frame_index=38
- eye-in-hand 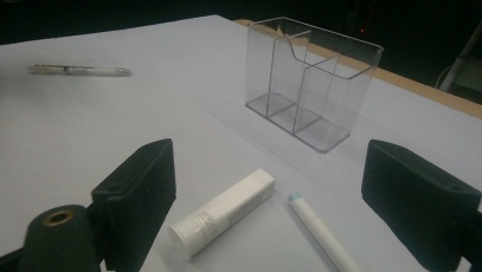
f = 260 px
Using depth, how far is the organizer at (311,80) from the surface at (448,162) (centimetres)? 17.1
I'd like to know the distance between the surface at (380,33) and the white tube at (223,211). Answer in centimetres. 217.6
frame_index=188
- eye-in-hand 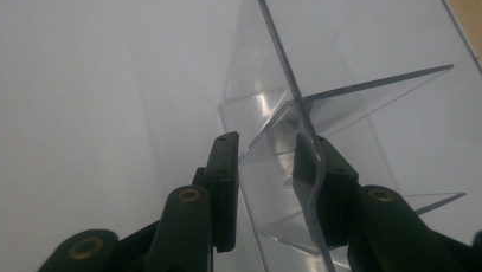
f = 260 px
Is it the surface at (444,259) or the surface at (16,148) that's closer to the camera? surface at (444,259)
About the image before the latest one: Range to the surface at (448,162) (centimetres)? 26.6
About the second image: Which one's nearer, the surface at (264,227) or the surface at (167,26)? surface at (264,227)
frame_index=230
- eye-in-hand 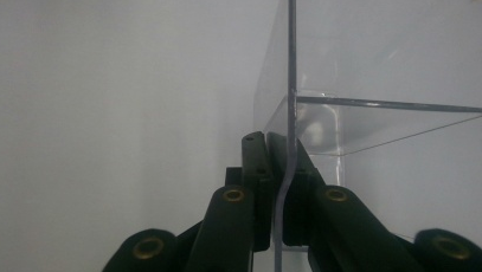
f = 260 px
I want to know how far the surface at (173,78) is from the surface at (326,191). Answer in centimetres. 16.6
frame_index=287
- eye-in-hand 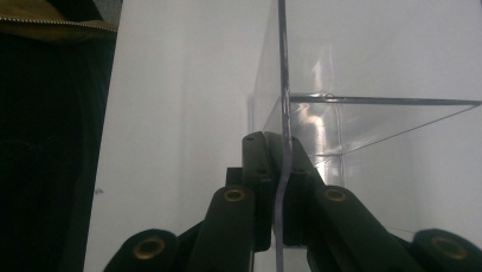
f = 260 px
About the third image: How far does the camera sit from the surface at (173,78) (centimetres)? 20.5
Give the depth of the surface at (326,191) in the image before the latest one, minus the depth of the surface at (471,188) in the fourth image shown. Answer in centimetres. -9.1
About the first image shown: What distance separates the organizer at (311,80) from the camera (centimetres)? 24.1
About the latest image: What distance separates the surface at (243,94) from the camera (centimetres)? 17.7
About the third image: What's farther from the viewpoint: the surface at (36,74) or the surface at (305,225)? surface at (36,74)
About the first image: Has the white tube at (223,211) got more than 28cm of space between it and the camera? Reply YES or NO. NO
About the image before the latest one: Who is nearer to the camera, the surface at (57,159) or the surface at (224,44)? surface at (57,159)
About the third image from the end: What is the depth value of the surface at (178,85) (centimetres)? 16.8
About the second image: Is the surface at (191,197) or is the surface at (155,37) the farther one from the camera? surface at (155,37)
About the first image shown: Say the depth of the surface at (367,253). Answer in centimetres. 18.5
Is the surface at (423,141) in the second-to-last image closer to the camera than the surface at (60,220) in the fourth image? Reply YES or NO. NO
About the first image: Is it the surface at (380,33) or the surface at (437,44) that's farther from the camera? surface at (380,33)
